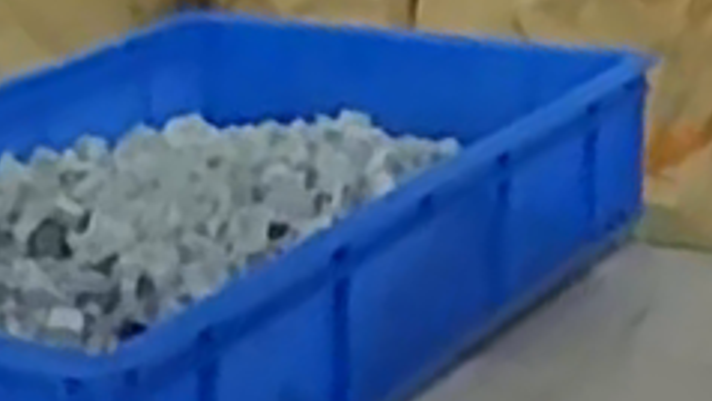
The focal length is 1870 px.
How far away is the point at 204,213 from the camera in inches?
43.98

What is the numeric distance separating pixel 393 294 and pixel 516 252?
0.141m

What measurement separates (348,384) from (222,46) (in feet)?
1.378

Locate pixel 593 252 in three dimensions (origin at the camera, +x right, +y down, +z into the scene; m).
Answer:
(0.159, 0.035, 1.255)

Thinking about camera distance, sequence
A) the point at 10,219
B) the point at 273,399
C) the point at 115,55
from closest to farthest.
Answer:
the point at 273,399 → the point at 10,219 → the point at 115,55

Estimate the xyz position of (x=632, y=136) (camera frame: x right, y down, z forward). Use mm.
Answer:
(187, -43, 1261)

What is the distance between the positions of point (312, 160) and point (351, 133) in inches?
1.83

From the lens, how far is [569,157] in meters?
1.200

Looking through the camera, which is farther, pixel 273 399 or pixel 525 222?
pixel 525 222

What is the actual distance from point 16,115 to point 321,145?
0.809ft

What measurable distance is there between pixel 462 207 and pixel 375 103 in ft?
0.920

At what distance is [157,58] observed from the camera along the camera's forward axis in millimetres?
1379

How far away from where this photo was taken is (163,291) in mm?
1048

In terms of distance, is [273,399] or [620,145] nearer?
[273,399]

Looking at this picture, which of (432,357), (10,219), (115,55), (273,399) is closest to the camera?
(273,399)

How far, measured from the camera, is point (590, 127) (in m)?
1.216

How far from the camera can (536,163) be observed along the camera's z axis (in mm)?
1172

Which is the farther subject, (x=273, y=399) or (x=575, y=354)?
(x=575, y=354)

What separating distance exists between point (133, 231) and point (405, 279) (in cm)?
16.2

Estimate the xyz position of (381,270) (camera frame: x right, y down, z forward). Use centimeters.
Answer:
(1.4, 3.9, 103.3)

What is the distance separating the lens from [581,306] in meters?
1.205

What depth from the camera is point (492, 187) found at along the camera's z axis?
1130mm

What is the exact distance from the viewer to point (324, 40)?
4.476ft
